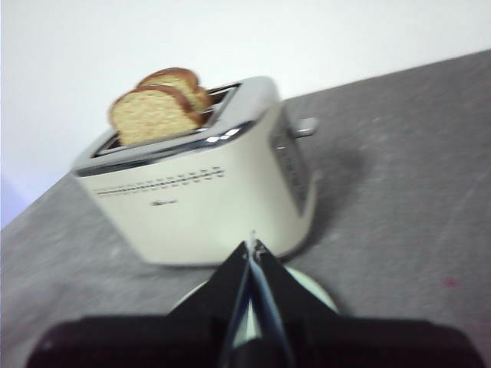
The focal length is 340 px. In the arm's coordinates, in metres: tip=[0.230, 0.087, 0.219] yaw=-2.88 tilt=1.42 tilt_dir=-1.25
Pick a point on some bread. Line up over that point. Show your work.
Bread: pixel (149, 115)
Going straight down, the gripper lands: below the picture
Offset right in the picture ≈ -0.109 m
Offset up in the picture ≈ 0.240 m
Picture right, in the arm's axes = (cos(yaw), sin(yaw)) = (cos(-2.88), sin(-2.88)) = (-0.966, -0.259)
Picture up, in the arm's axes = (-sin(yaw), cos(yaw)) = (0.259, -0.966)
Move = offset right * picture right + offset up * picture up = -0.109 * (-0.966, -0.259) + 0.240 * (0.259, -0.966) = (0.167, -0.204) m
New position = tip + move = (0.230, 0.087) + (0.167, -0.204) = (0.397, -0.117) m
Length of the move = sqrt(0.167^2 + (-0.204)^2) = 0.264 m
Lined up already (within 0.02 m)? 0.264 >= 0.02, so no
